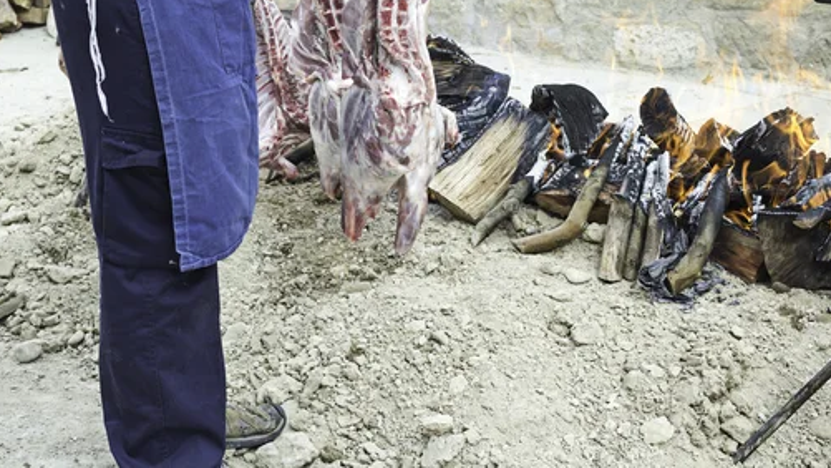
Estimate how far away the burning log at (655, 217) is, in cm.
365.4
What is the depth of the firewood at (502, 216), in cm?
389.6
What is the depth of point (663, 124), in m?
4.062
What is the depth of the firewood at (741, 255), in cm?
355.9
